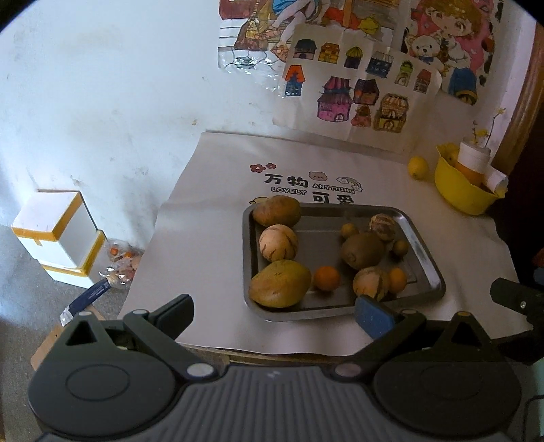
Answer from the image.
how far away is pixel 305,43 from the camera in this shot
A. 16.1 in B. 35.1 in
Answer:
A
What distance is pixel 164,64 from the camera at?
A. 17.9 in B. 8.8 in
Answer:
A
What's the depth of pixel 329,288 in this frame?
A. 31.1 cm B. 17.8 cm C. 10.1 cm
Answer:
A
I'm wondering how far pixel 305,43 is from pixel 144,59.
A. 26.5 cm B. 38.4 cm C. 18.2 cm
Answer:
B
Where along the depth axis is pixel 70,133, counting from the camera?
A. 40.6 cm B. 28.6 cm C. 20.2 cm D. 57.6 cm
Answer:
D
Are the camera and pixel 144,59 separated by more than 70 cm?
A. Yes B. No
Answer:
B
